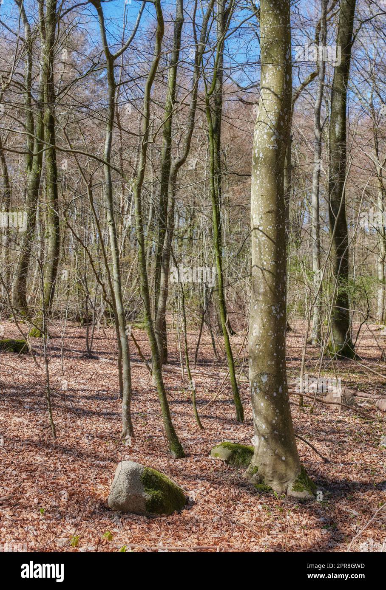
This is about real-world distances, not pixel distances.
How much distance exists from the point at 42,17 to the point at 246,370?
27.6 ft

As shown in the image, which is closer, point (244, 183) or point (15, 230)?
point (15, 230)

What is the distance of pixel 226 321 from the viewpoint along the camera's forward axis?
6645 mm

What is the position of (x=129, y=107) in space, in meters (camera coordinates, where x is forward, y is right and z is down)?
(6.32, -0.92, -2.71)

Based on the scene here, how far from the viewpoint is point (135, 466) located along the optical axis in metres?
4.10

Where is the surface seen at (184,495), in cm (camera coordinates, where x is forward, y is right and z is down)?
(433, -8, 198)

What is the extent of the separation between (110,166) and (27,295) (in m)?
10.7

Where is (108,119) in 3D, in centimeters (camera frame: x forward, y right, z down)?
(532, -103, -214)

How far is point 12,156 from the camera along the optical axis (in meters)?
17.2

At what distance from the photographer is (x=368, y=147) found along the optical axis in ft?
37.8

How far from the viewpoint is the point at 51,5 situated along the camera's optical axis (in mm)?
8829

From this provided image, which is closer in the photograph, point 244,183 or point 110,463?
point 110,463

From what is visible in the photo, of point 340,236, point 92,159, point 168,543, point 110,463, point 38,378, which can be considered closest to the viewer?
point 168,543

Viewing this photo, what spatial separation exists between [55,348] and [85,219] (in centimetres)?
571

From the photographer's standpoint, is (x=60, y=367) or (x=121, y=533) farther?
(x=60, y=367)

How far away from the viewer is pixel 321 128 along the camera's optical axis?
42.4 ft

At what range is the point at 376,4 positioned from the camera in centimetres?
1046

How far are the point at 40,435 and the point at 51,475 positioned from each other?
1.11 m

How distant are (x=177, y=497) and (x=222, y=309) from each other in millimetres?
2706

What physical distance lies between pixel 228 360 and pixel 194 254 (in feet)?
22.1

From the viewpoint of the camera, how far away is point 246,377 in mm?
9531

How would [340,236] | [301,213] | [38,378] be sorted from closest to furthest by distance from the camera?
[38,378]
[340,236]
[301,213]

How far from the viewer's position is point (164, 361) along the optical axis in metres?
10.1
